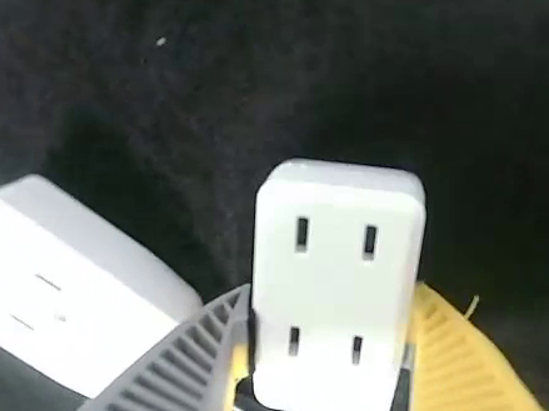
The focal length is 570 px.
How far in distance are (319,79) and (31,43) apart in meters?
0.07

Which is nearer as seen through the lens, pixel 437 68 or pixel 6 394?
pixel 437 68

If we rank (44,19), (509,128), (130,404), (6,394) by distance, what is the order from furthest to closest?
(6,394)
(44,19)
(509,128)
(130,404)

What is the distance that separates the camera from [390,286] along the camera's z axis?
0.328ft

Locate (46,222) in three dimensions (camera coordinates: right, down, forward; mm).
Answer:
(-46, 4, 118)

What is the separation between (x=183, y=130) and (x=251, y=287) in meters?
0.04

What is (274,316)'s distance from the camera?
106 mm

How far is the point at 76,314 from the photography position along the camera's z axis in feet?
0.39

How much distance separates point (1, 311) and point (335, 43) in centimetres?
9.0

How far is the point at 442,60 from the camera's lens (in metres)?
0.11

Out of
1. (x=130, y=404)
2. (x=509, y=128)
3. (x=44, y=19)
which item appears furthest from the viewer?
(x=44, y=19)

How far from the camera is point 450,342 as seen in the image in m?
0.10

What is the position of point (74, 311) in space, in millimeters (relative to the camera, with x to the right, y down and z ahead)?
(-41, 22, 119)

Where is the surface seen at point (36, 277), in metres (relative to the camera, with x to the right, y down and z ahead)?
(-0.048, 0.015, 0.119)

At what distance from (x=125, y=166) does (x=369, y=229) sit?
0.07 meters

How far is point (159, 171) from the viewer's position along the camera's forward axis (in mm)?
135

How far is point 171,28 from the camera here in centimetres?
12.6

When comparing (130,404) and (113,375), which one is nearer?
(130,404)

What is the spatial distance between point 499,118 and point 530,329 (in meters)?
0.04

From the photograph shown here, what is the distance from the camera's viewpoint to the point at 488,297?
0.12 m

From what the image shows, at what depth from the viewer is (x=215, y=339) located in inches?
4.19
